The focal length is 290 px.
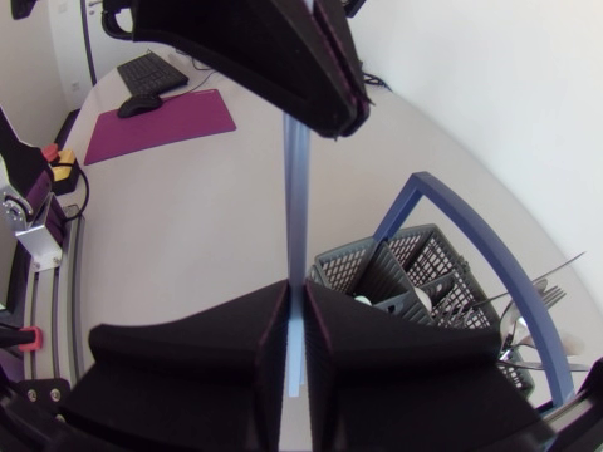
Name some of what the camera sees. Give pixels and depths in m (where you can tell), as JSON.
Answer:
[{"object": "thin light-blue cutlery handle", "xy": [295, 188]}, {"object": "blue handle", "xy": [461, 215], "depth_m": 0.164}]

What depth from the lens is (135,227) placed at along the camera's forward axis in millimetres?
385

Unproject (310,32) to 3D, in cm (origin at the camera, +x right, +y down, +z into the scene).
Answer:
(0.2, -4.2, 5.1)

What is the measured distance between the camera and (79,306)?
285 mm

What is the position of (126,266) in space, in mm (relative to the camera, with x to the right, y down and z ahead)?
(-242, 59, 341)

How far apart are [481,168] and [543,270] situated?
0.31 metres

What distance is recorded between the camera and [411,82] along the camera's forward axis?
77.2 centimetres

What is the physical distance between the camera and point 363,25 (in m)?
0.85

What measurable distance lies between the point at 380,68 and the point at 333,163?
0.58 m

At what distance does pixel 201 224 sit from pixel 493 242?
1.221ft

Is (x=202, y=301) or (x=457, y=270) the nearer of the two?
(x=457, y=270)

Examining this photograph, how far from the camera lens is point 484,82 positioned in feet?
1.80

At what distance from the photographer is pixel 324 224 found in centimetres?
43.5

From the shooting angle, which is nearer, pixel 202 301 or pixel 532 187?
pixel 202 301

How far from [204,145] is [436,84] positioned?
656 millimetres

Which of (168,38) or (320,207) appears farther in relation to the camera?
(320,207)

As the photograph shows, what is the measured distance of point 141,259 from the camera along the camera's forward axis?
13.89 inches

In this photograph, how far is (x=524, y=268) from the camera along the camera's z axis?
418mm
